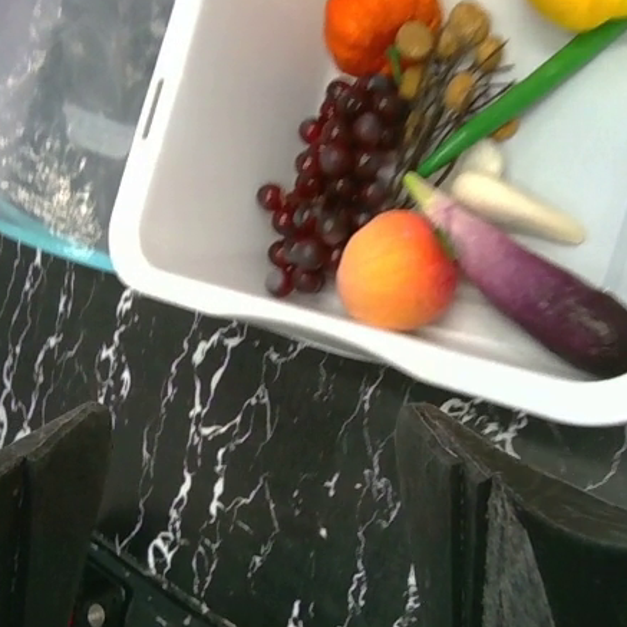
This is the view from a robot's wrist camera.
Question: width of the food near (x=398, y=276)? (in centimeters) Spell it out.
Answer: seven centimetres

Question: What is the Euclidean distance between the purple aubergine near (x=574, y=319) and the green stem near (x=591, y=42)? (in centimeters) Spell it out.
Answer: seventeen centimetres

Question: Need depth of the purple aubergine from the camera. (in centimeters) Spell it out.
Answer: thirty-three centimetres

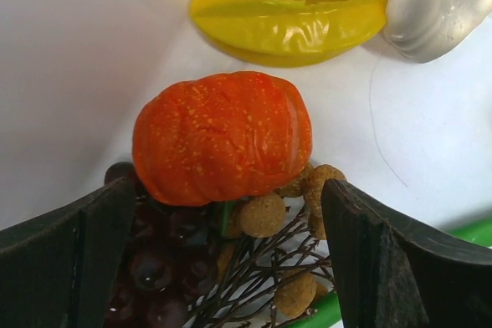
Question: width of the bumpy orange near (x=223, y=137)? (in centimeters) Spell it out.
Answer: five centimetres

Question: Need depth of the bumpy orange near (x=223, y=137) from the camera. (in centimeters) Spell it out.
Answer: thirteen centimetres

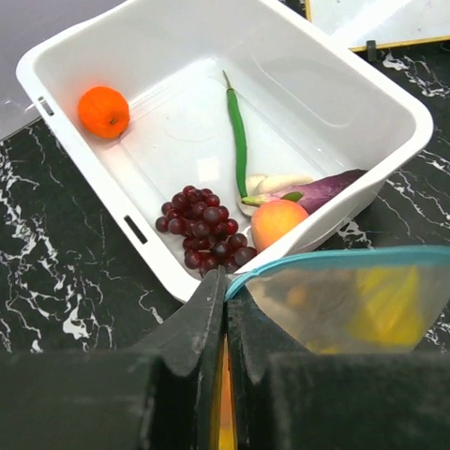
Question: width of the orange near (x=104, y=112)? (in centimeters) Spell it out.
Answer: seven centimetres

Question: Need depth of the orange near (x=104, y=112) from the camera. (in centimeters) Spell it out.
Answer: fifty-seven centimetres

